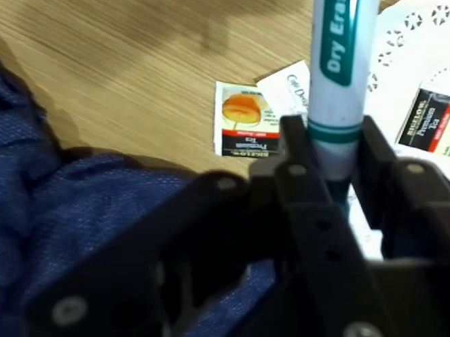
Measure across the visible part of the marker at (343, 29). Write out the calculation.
Real span: about 1.7 cm
Endpoints: (313, 25), (374, 33)
Span in the image = sqrt((374 - 313)^2 + (33 - 25)^2) = 62 px
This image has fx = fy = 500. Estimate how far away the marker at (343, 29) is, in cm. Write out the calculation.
Distance = focal length * real span / span in the image = 500 * 1.7 / 62 = 13.7 cm
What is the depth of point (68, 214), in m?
0.391
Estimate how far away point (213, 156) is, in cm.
39.8
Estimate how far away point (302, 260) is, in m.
0.087
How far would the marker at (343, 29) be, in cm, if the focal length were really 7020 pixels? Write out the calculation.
Distance = focal length * real span / span in the image = 7020 * 1.7 / 62 = 192.5 cm
